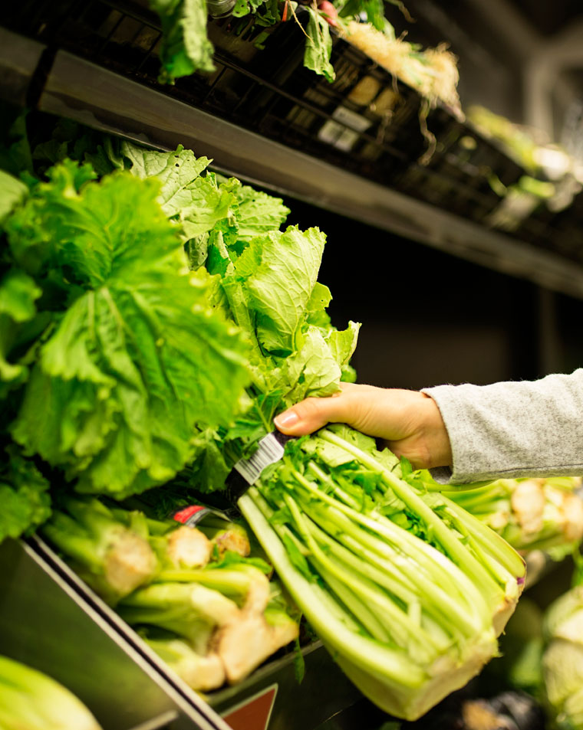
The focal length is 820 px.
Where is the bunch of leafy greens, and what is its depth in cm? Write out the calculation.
Location: (337, 479)
Opposite edges: (176, 152), (448, 690)
Span in pixels = √((448 - 176)² + (690 - 152)²) = 603 px
Actual span ≈ 43.0 cm
Depth = focal length × actual span / span in pixels = 820 × 43.0 / 603 = 58.5 cm
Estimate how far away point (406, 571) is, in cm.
54.8
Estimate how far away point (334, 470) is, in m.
0.595
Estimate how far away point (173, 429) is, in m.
0.502
